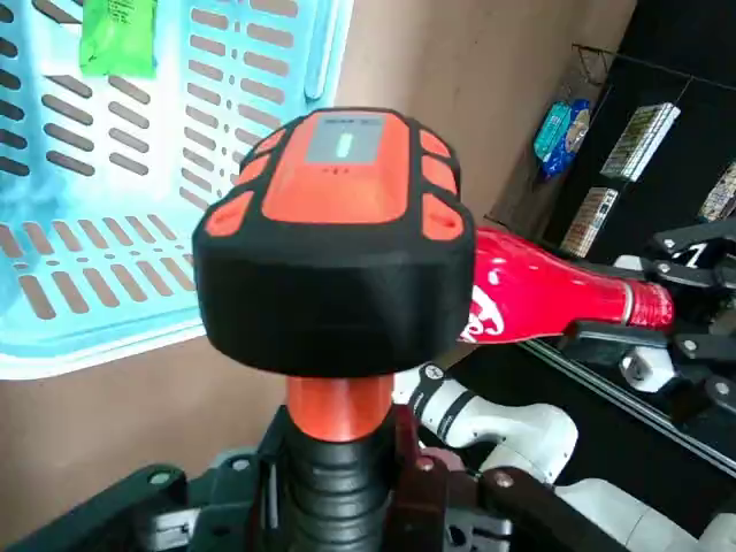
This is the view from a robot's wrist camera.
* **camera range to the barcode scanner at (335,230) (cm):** 9.5
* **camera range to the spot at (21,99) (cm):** 33.4
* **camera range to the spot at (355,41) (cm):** 52.7
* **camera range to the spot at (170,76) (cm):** 38.7
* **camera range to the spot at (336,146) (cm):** 12.8
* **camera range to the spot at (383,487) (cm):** 12.9
